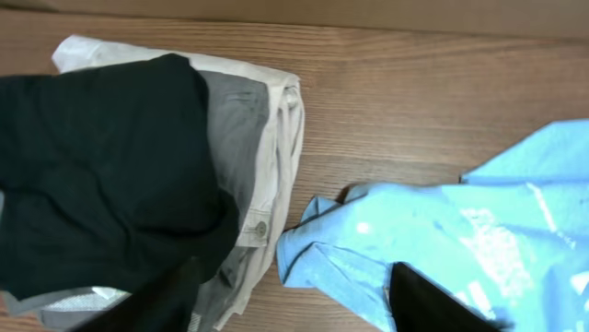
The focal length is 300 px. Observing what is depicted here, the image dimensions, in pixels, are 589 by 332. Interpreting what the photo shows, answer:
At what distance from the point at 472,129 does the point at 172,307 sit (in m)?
0.381

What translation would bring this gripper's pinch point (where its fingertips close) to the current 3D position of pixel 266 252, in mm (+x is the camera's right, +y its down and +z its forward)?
(-31, 60, 234)

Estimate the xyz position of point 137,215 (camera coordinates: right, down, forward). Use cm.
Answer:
(-13.5, 4.1, 25.4)

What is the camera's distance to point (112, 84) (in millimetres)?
242

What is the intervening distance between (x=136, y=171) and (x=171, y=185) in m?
0.034

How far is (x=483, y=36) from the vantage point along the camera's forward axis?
37.0 cm

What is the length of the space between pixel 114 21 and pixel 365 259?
441mm

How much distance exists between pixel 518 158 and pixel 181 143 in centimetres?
37.2

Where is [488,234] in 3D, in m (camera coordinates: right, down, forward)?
(0.222, 0.078, 0.341)

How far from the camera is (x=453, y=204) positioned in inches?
13.65

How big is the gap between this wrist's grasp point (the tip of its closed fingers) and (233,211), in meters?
0.167

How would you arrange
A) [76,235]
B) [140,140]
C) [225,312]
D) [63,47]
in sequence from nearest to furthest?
[140,140] < [76,235] < [225,312] < [63,47]

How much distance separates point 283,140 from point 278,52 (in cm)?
12.9

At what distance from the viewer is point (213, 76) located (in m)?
0.284

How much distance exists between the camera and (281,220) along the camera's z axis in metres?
0.333

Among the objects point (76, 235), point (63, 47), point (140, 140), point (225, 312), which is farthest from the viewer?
point (63, 47)

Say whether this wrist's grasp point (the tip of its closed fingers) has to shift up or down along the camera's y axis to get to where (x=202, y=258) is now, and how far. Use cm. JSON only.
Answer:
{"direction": "down", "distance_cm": 4.4}

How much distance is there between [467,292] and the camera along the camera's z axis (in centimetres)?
33.4

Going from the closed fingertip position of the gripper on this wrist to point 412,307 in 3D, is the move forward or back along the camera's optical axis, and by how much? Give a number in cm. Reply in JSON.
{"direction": "back", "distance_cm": 1.8}

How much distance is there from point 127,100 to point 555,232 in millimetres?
463

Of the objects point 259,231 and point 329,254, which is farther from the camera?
point 329,254

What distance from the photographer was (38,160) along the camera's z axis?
264 millimetres

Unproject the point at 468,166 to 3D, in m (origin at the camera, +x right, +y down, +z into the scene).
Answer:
(0.205, -0.001, 0.352)

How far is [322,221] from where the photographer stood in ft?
1.121

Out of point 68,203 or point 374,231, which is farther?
point 374,231

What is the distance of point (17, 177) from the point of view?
0.269 metres
